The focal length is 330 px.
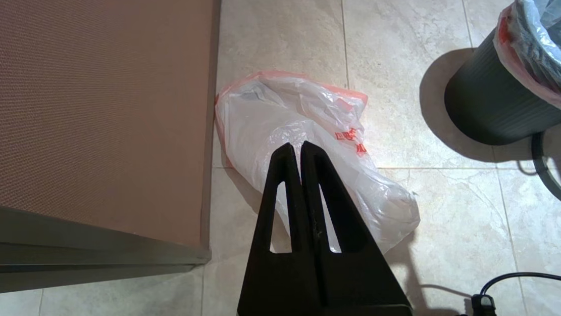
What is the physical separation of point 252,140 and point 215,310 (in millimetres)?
325

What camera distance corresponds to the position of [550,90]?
0.501m

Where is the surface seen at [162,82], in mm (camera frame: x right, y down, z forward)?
(-150, -95, 416)

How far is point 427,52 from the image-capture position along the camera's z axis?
2.694 feet

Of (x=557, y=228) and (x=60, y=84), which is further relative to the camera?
(x=557, y=228)

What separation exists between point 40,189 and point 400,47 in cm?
81.1

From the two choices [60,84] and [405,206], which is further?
[405,206]

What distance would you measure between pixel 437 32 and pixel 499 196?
42.1 centimetres

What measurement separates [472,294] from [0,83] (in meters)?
0.760

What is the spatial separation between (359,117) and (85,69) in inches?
21.41

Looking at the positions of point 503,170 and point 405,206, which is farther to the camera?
point 503,170

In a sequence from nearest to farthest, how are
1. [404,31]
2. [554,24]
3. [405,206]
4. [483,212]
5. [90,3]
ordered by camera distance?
[90,3]
[405,206]
[554,24]
[483,212]
[404,31]

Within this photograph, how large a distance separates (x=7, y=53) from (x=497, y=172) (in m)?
0.826

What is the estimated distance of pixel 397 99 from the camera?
30.33 inches

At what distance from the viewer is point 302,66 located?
783 millimetres

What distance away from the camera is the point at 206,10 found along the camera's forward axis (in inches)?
26.72

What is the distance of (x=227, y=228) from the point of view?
62.8cm

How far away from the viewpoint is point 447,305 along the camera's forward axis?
62.4 cm

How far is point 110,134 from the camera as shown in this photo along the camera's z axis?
0.287 meters

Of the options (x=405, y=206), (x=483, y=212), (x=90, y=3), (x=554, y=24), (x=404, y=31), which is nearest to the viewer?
(x=90, y=3)

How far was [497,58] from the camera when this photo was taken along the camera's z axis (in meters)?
0.576

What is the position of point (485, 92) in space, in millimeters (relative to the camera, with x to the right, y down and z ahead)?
(389, -125, 647)

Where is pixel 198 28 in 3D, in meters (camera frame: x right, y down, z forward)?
(-0.152, -0.239, 0.612)
